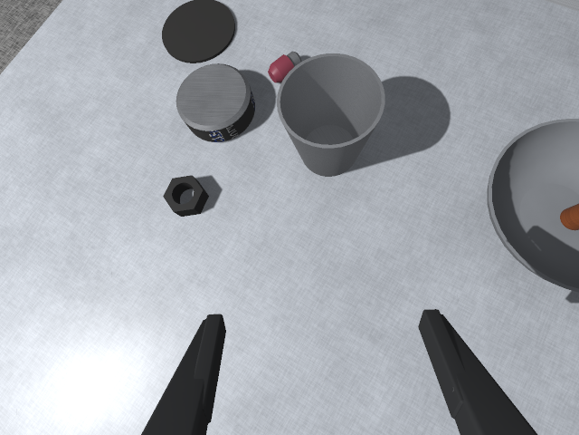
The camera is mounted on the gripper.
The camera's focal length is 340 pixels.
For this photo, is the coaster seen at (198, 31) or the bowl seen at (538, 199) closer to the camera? the bowl
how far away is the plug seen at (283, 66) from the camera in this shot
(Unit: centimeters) roughly 38.9 centimeters
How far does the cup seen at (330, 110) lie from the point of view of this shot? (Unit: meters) roughly 0.362 meters
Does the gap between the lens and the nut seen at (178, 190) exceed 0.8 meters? no
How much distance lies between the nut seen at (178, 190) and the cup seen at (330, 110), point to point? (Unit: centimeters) roughly 18.7 centimeters
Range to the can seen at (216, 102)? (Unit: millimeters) roughly 372 millimeters
